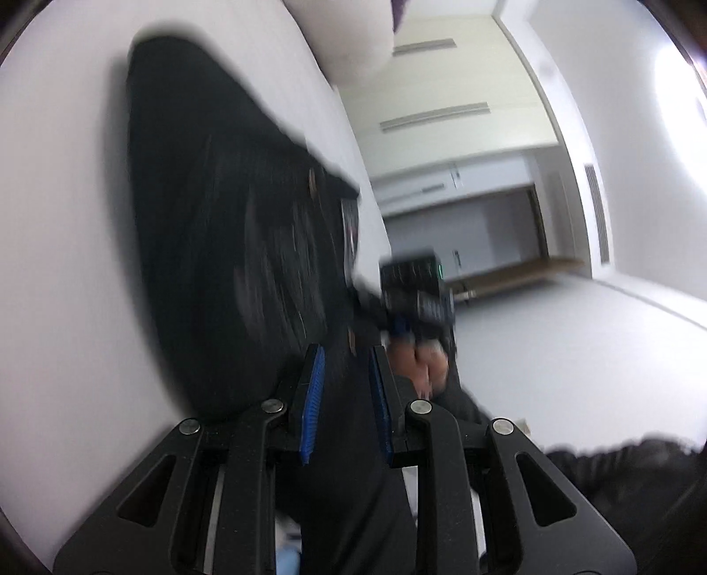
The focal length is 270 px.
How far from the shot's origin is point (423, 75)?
78.73 inches

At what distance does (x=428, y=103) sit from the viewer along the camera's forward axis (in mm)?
2110

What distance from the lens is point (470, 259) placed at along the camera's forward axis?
284.9 centimetres

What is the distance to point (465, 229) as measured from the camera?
2759 millimetres

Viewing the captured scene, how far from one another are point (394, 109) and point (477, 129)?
84.5 centimetres

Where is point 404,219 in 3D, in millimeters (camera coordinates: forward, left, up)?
(2773, -625, 683)

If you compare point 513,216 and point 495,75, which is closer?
point 495,75

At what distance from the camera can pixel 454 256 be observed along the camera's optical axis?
2856 mm

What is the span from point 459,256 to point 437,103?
164.3 centimetres

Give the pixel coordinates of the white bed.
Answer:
[58, 221]

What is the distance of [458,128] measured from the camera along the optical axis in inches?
85.72

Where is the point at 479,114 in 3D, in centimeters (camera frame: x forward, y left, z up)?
(209.1, -133.1, 167.0)

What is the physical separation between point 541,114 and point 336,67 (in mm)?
2666

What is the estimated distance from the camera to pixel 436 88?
2039mm

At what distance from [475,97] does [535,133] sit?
2.497 ft

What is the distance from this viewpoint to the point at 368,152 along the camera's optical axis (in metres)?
2.328
